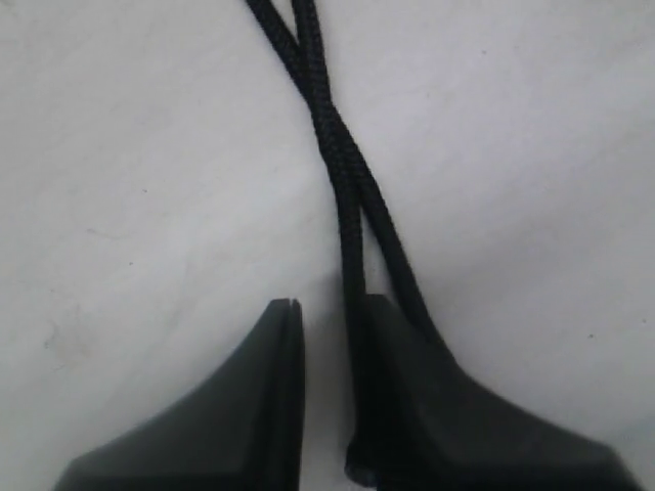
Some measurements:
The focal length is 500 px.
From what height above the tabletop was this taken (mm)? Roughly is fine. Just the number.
146
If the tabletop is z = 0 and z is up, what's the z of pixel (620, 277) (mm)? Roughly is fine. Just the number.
0
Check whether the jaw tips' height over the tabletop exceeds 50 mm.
no
